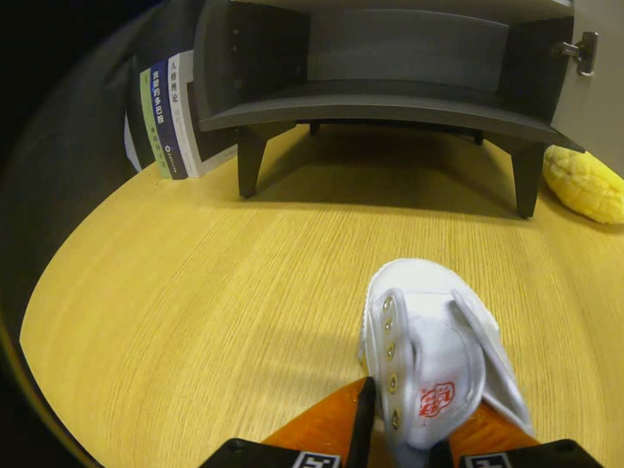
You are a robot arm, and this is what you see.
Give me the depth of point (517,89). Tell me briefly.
10.9 in.
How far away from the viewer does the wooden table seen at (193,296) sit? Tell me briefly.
Maybe 9.4 in.
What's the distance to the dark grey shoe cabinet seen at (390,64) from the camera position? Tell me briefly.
15.5 in or so.
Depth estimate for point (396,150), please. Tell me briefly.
16.5 in or so.
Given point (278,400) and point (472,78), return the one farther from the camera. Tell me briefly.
The more distant is point (472,78).
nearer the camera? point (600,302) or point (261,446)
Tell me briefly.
Point (261,446) is nearer the lens.
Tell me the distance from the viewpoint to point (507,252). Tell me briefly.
The camera is 8.6 in from point (507,252).
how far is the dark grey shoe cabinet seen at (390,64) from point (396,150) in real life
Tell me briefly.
Looks like 7.5 in.
